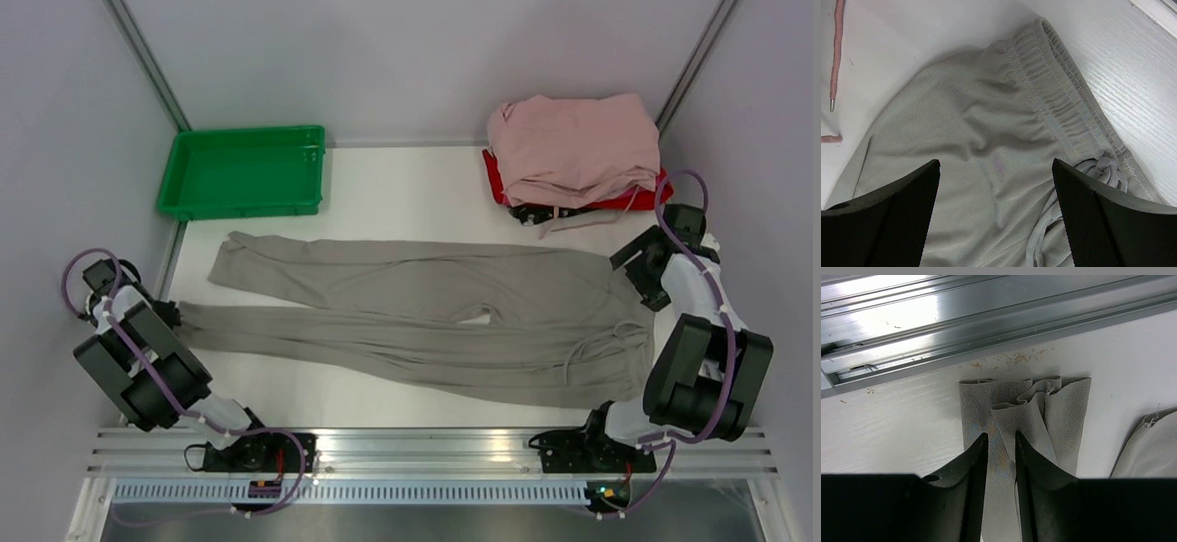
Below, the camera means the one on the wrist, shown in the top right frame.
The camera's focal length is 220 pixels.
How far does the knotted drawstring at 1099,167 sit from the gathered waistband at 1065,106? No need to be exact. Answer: 58 millimetres
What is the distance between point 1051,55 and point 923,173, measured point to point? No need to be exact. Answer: 113 millimetres
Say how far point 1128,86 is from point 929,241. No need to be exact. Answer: 294 millimetres
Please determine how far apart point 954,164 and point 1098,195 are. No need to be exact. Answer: 171 millimetres
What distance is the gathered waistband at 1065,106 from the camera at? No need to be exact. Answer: 171 millimetres
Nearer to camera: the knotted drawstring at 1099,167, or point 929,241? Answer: the knotted drawstring at 1099,167
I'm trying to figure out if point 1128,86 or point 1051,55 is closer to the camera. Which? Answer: point 1051,55
